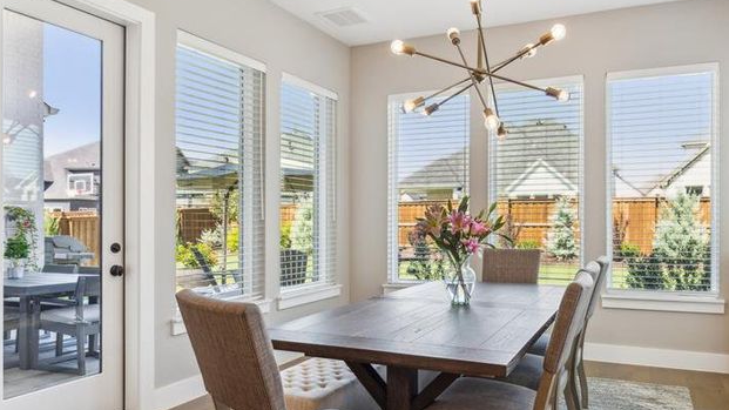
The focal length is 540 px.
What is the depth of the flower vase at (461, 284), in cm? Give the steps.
Edge pixels: (467, 257), (467, 305)
Actual size: about 26.0 cm
Size in pixels = 305 - 257 = 48 px
Distance = focal length * actual size / size in pixels = 540 * 26.0 / 48 = 292.5 cm
